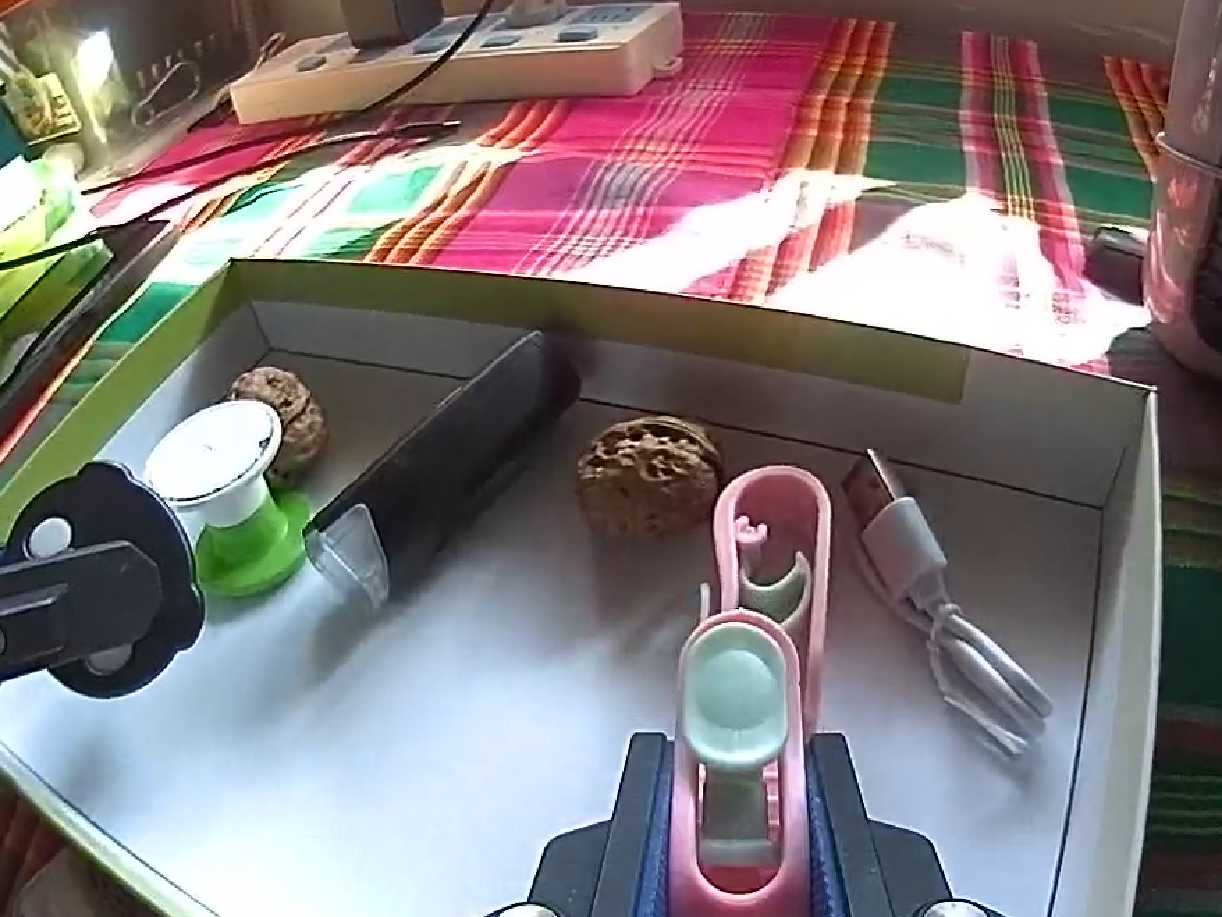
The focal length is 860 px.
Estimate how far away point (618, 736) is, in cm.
14.9
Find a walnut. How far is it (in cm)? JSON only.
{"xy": [652, 475], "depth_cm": 16.0}
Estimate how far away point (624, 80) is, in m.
0.335
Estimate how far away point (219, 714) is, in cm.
15.5
